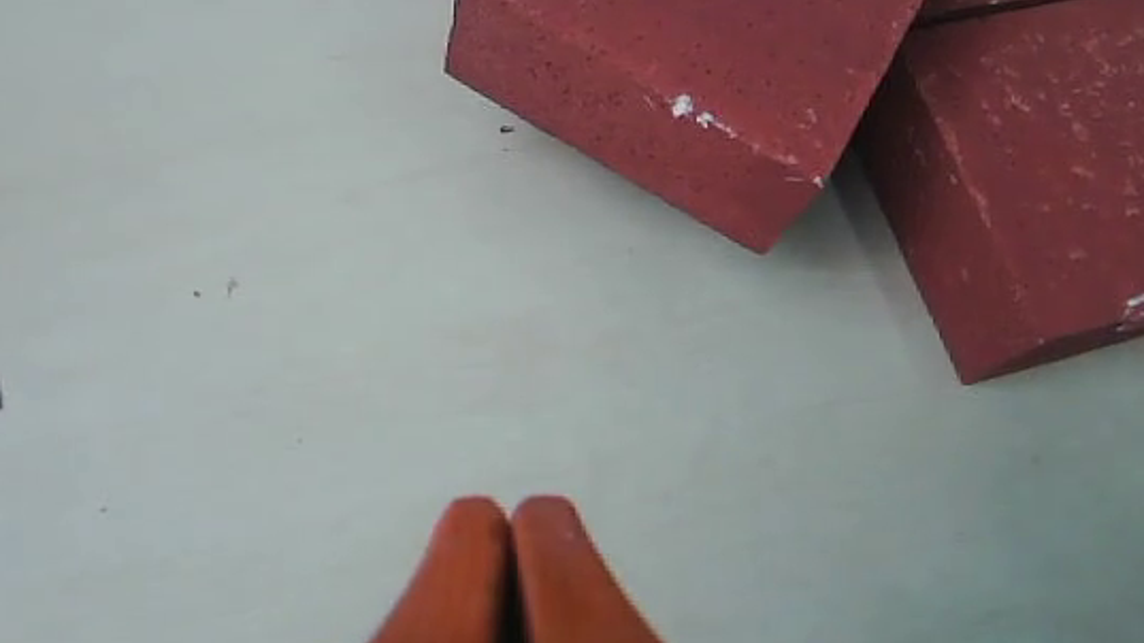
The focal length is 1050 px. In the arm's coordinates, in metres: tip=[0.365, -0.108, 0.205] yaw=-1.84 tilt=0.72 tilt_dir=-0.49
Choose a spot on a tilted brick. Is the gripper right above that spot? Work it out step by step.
Tilted brick: pixel (714, 9)
Going straight down, the gripper lands at: (367, 638)
Error right in the image ≈ 0.089 m
Error up in the image ≈ 0.177 m
Image right, in the arm's axes = (cos(yaw), sin(yaw)) = (cos(-1.84), sin(-1.84)) = (-0.266, -0.964)
Image up, in the arm's axes = (-sin(yaw), cos(yaw)) = (0.964, -0.266)
Move = error right × image right + error up × image up = 0.089 × (-0.266, -0.964) + 0.177 × (0.964, -0.266) = (0.147, -0.133) m
New position = tip + move = (0.365, -0.108) + (0.147, -0.133) = (0.512, -0.241) m
Length of the move = √(0.147² + (-0.133)²) = 0.198 m
Lined up (within 0.02 m)? 0.198 ≥ 0.02, so no
